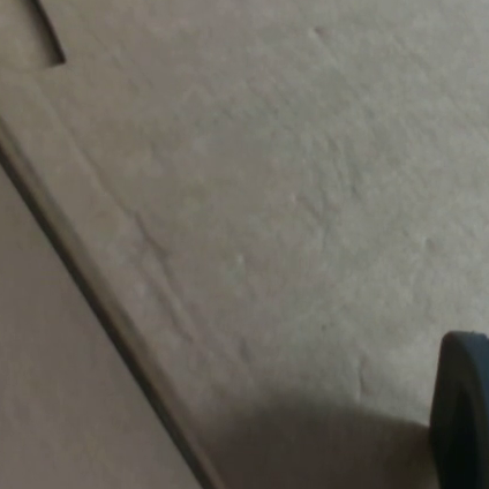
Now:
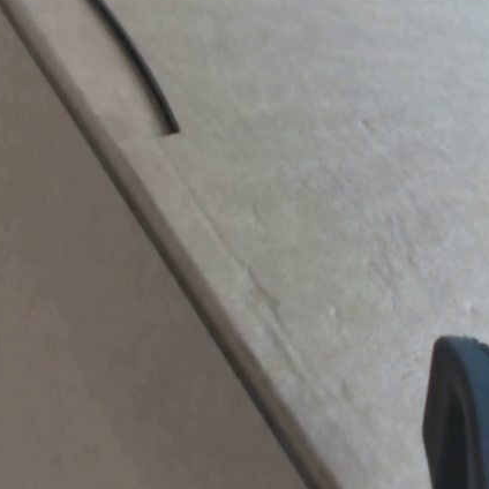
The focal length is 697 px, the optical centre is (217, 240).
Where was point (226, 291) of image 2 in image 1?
[102, 245]
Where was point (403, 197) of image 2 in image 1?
[356, 116]
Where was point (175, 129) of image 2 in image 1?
[62, 60]
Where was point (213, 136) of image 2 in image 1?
[111, 64]
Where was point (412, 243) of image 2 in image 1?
[360, 170]
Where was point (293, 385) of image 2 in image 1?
[175, 349]
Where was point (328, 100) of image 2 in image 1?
[272, 8]
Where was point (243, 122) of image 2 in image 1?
[154, 44]
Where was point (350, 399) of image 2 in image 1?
[247, 360]
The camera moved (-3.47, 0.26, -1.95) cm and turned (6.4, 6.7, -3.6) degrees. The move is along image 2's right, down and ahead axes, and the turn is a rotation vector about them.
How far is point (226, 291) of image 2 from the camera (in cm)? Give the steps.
In image 1: (102, 245)
Lens distortion: small
Without the rotation = (102, 245) rotated by (-6.4, -6.7, 3.6) degrees = (13, 314)
Parallax in x = 13 - 226 = -213 px
Pixels from centre = 13 - 217 = -204 px
Depth = (focal length * move right - pixels from centre * move ahead) / parallax = (697 * (-3.47) - (-204) * (-1.95)) / (-213) = (-2418.59 - 397.8) / (-213) = -2816.39 / (-213) = 13.2 cm
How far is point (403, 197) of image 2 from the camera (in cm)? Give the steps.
In image 1: (356, 116)
Lens distortion: small
Without the rotation = (356, 116) rotated by (-6.4, -6.7, 3.6) degrees = (276, 203)
Parallax in x = 276 - 403 = -127 px
Pixels from centre = 276 - 217 = 59 px
Depth = (focal length * move right - pixels from centre * move ahead) / parallax = (697 * (-3.47) - 59 * (-1.95)) / (-127) = (-2418.59 - (-115.05)) / (-127) = -2303.54 / (-127) = 18.1 cm
